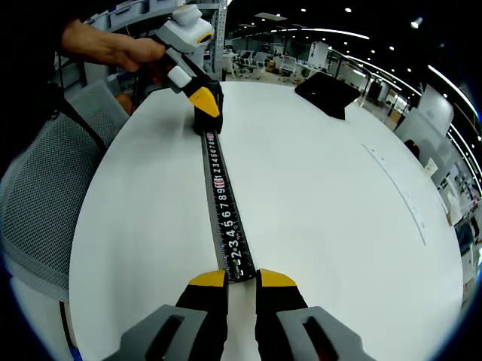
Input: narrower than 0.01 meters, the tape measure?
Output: No
